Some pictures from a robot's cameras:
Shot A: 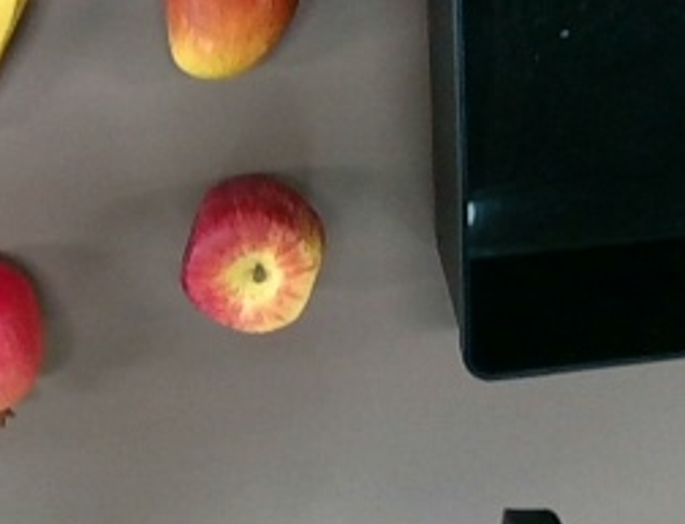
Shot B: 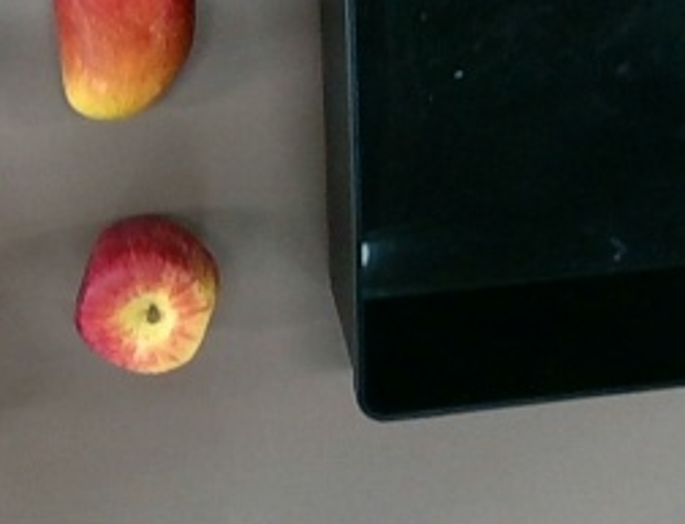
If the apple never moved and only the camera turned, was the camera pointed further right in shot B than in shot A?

yes

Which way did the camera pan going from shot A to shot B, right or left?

right

